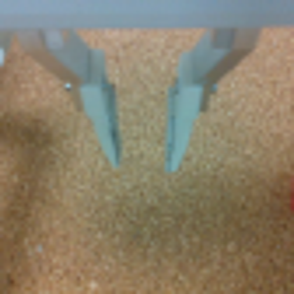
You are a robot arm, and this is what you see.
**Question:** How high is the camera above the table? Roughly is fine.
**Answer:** around 265 mm

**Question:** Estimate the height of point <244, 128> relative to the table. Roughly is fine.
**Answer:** around 0 mm

